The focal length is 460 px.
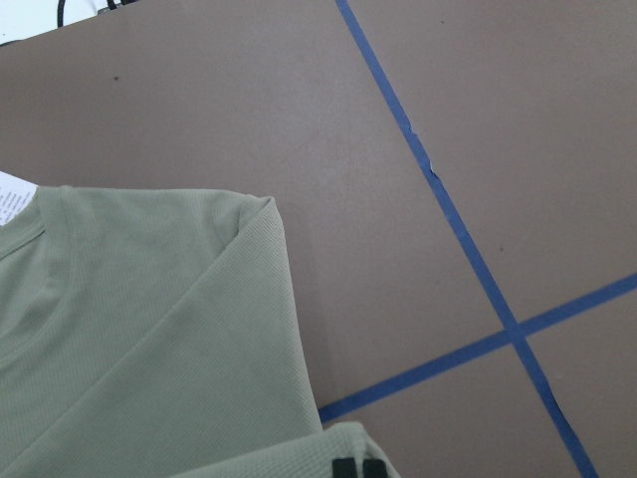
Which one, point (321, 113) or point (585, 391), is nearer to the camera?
point (585, 391)

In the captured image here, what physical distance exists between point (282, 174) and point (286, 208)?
2.9 cm

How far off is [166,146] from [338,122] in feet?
0.47

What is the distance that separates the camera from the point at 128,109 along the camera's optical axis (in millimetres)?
394

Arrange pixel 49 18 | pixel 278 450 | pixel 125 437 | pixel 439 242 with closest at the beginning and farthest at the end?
pixel 278 450 → pixel 125 437 → pixel 439 242 → pixel 49 18

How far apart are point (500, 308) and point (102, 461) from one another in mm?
286

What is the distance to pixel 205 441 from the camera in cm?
29.6

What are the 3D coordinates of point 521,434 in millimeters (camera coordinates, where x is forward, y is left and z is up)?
(298, -130, -128)

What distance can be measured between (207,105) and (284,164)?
0.293ft

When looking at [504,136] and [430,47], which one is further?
[430,47]

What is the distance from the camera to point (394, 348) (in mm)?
319

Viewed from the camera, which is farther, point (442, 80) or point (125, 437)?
point (442, 80)

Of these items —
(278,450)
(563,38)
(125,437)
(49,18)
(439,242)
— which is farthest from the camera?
(49,18)

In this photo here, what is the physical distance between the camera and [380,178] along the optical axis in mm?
364

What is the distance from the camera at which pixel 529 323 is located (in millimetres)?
322

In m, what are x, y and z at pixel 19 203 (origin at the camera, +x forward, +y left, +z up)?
(0.368, 0.241, 0.027)

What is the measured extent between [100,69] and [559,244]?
0.41 metres

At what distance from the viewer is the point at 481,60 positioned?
15.73 inches

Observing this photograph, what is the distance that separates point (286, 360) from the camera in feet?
1.00

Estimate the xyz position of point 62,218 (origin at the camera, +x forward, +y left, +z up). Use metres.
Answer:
(0.359, 0.201, 0.015)

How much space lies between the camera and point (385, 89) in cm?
39.3

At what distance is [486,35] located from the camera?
0.41m

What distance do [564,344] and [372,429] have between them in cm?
14.5
